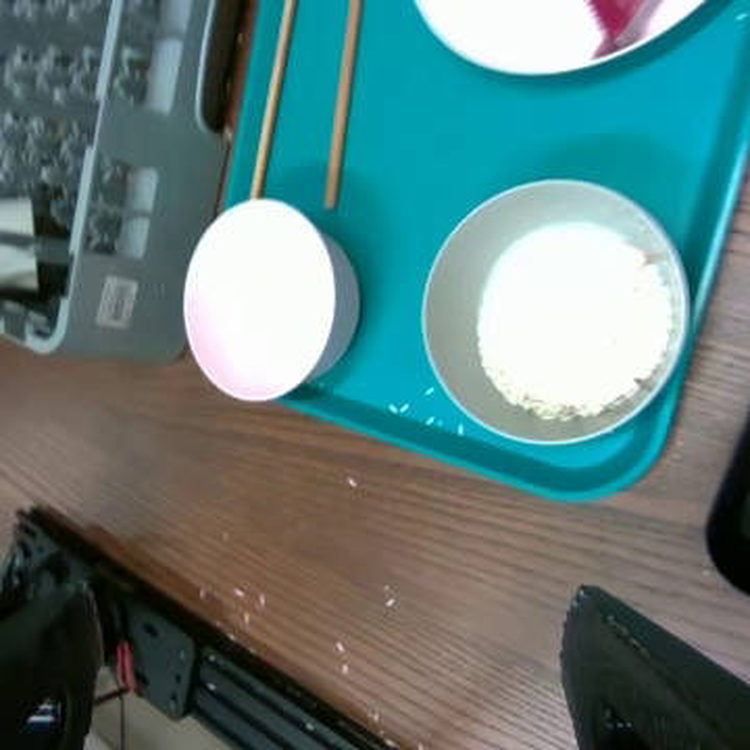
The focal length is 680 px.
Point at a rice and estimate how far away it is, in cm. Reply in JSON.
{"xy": [576, 298], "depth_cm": 33.4}
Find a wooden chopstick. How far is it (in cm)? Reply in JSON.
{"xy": [276, 90], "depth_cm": 44.9}
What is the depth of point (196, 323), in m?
0.432
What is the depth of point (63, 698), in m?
0.085
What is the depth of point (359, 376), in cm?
41.7
